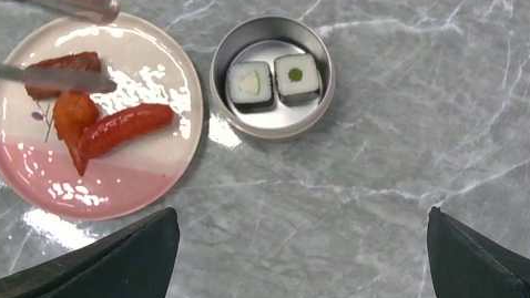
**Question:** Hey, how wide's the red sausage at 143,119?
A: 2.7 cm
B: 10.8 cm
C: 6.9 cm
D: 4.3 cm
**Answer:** A

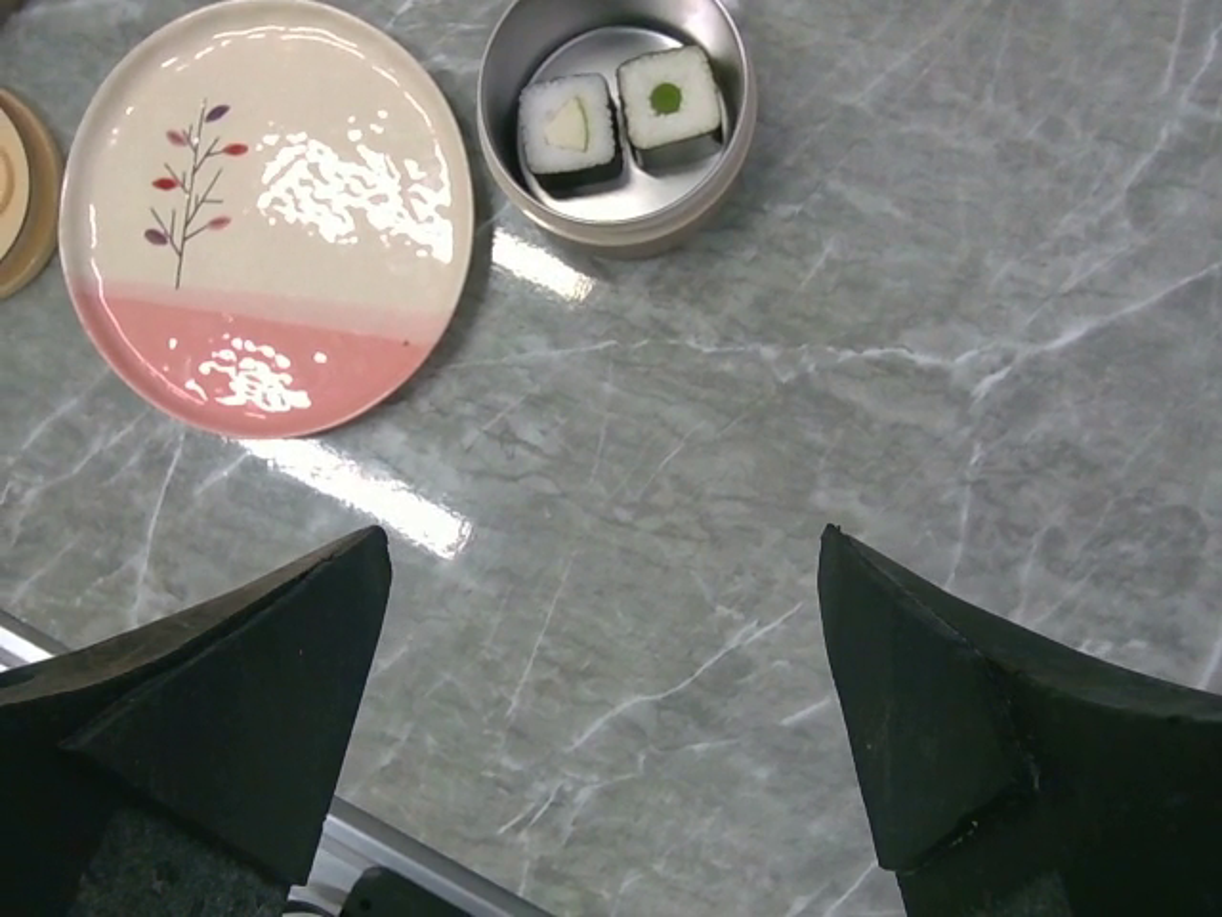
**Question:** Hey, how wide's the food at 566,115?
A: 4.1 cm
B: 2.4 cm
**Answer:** A

